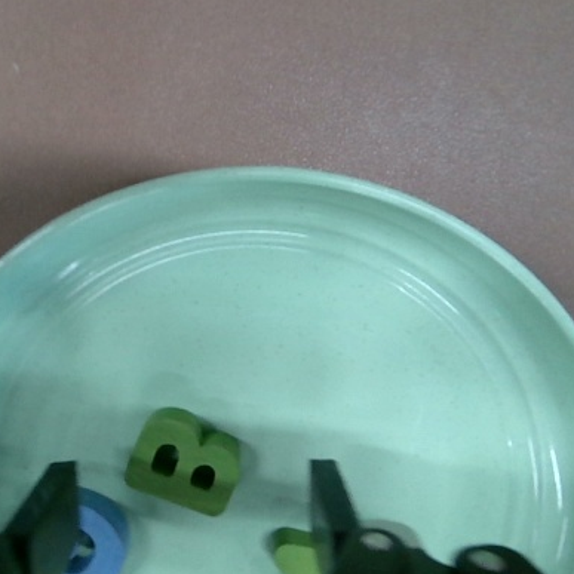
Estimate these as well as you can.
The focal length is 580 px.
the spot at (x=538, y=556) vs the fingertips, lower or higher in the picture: lower
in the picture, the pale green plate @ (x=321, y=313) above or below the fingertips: above
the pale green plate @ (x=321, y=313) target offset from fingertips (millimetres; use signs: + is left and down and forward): (-36, -49, 3)
